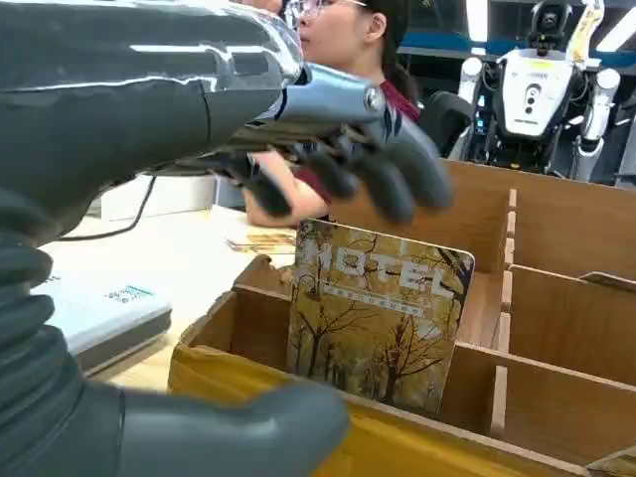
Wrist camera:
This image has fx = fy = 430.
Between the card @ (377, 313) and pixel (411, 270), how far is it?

Approx. 1.7 cm.

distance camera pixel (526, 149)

Approx. 197.5 cm.

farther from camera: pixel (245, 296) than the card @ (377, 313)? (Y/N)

Y.

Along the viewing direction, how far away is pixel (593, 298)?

Approx. 14.9 cm.

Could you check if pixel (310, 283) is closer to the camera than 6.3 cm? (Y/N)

N.

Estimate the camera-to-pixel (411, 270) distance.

Approx. 11.2 cm.

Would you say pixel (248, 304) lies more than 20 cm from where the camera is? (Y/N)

N.

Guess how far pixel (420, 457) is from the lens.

Approx. 10.0 cm.

